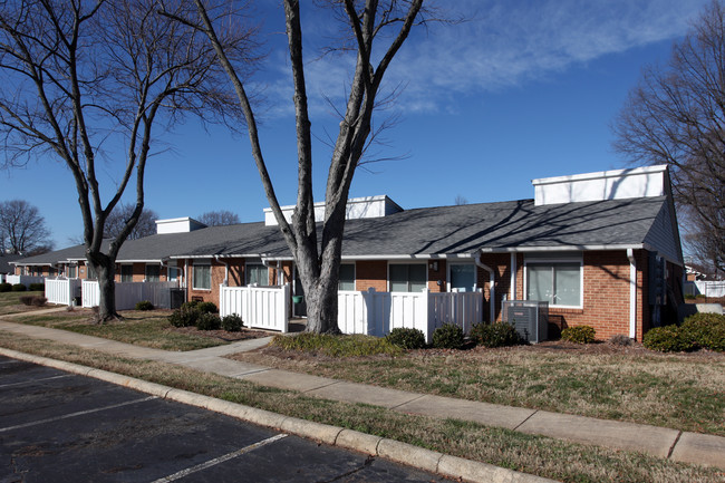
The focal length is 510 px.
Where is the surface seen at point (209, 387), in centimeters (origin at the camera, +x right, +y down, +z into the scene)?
(-241, 229, 794)

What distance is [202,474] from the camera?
480 centimetres

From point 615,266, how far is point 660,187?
449 centimetres

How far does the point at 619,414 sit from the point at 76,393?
7986 mm

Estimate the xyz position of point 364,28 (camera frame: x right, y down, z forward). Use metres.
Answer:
(0.04, -4.98, 11.84)

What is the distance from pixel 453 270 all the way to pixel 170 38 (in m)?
12.5

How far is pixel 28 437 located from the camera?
5.88m

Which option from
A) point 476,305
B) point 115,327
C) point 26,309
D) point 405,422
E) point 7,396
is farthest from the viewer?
point 26,309

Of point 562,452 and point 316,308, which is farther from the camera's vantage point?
point 316,308

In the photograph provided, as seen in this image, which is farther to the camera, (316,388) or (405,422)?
(316,388)

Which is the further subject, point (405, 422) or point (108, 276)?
point (108, 276)

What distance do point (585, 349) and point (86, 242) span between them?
660 inches

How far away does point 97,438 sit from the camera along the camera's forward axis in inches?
229

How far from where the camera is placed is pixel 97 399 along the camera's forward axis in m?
7.61

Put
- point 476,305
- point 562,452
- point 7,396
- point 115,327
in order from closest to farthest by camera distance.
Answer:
1. point 562,452
2. point 7,396
3. point 476,305
4. point 115,327

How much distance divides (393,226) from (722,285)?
39.7m

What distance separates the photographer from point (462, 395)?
7516 millimetres

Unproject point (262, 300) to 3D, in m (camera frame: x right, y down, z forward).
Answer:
(-3.01, 1.78, 15.27)

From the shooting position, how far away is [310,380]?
28.6 ft

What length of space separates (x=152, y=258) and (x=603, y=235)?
20.9 m

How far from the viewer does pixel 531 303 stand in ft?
41.9

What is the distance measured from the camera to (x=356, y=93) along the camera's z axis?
475 inches

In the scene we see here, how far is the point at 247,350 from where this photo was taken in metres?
11.8
